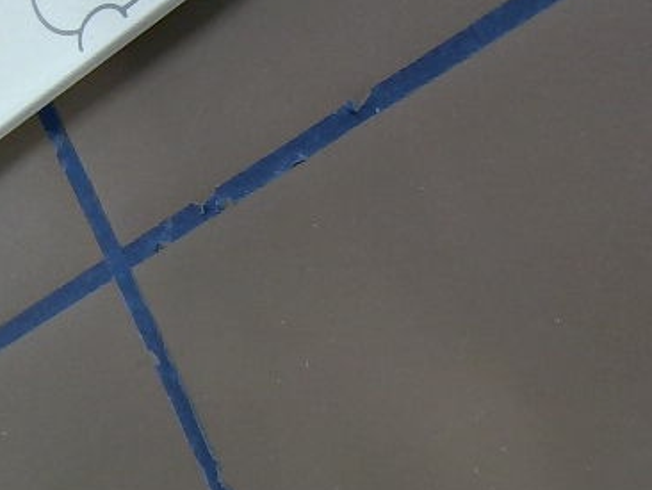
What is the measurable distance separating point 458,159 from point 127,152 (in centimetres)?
15.0

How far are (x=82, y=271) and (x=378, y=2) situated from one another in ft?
0.585

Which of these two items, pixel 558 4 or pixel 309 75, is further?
pixel 309 75

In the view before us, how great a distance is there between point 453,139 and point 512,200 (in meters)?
0.032

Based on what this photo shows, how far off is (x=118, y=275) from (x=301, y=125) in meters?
0.110

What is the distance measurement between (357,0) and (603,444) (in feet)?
0.624

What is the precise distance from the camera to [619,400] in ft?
0.925

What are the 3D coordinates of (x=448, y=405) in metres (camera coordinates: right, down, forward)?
(0.046, 0.061, 0.311)

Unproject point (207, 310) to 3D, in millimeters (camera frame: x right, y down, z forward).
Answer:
(-49, 28, 356)

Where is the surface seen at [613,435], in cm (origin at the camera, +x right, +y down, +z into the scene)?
(10.2, 6.8, 28.3)

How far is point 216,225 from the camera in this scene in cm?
35.2

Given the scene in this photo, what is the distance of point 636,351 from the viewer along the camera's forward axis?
0.279 meters

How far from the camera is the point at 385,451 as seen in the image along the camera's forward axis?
32.3cm

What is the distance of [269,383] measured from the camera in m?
0.344

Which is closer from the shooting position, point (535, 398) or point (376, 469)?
point (535, 398)

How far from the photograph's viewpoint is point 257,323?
346mm

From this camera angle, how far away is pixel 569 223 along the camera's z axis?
0.288m

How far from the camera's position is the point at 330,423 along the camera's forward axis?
33.3cm

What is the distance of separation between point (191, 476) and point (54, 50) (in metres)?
0.196

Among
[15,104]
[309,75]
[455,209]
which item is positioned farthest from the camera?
[15,104]

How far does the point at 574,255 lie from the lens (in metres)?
0.287

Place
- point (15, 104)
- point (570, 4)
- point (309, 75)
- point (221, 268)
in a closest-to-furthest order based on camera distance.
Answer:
point (570, 4)
point (309, 75)
point (221, 268)
point (15, 104)
